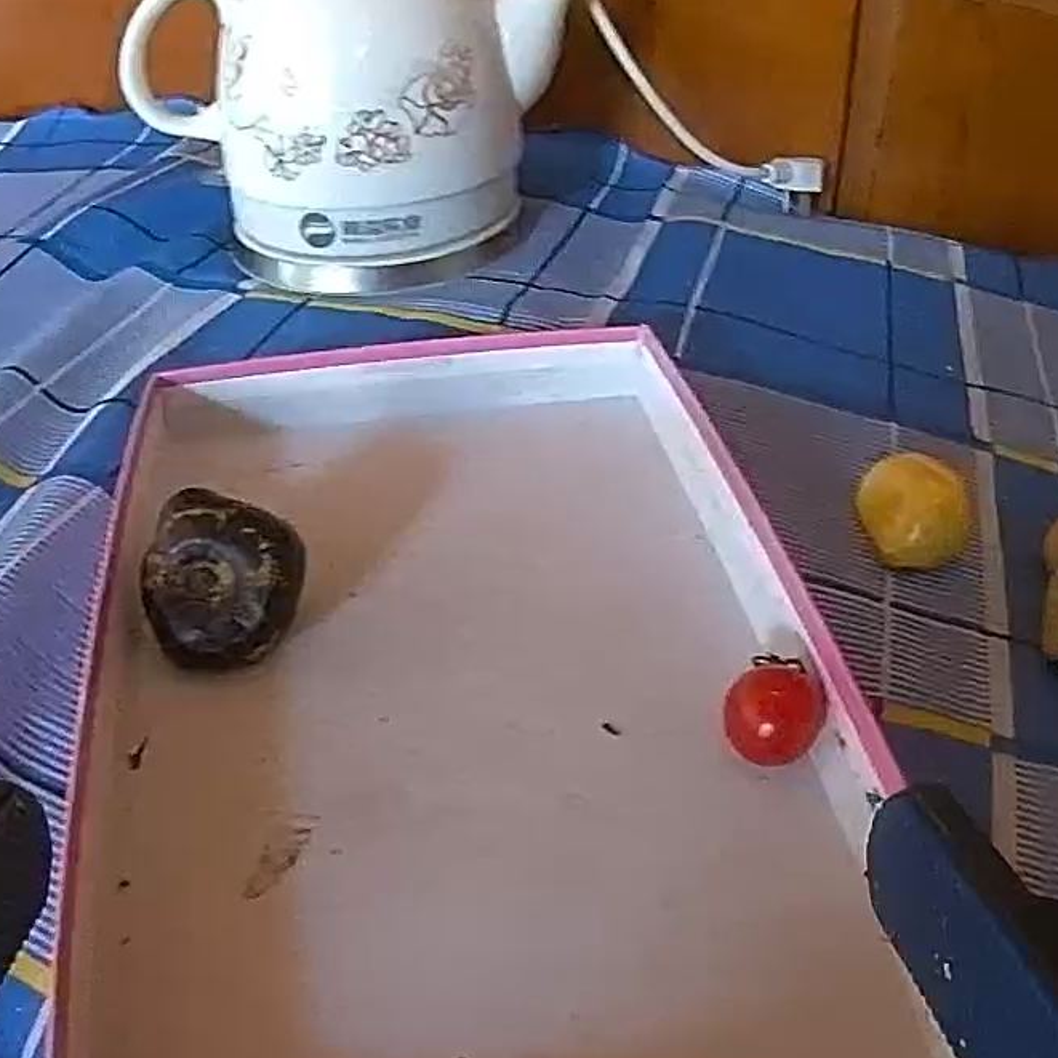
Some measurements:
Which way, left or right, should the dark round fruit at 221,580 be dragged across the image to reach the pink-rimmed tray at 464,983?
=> right
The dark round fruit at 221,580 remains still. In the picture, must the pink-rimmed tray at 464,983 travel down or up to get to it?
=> up
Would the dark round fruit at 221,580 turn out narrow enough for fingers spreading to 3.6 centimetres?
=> nope
